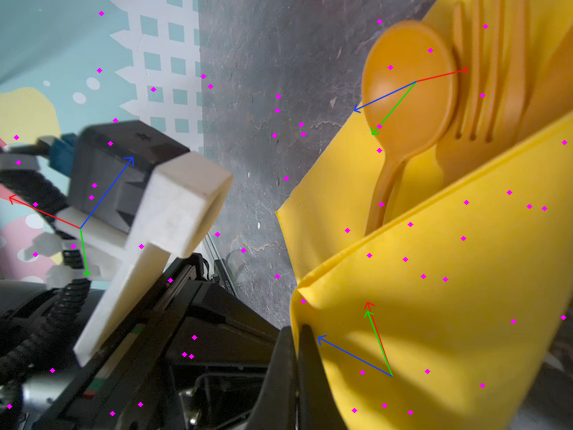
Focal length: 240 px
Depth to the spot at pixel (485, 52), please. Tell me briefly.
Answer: I'd estimate 0.072 m.
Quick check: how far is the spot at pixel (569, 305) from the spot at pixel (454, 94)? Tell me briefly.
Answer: It's about 0.066 m.
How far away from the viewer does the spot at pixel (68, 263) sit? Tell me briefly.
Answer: Approximately 0.109 m.
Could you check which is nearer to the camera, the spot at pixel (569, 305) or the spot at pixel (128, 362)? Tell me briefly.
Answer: the spot at pixel (569, 305)
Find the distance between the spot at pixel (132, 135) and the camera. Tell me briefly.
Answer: Maybe 0.089 m.
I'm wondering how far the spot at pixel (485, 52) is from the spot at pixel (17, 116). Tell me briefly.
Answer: Roughly 0.695 m in a straight line.
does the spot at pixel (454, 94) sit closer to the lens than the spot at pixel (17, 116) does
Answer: Yes.
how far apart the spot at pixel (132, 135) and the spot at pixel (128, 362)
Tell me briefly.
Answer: Just about 0.083 m.
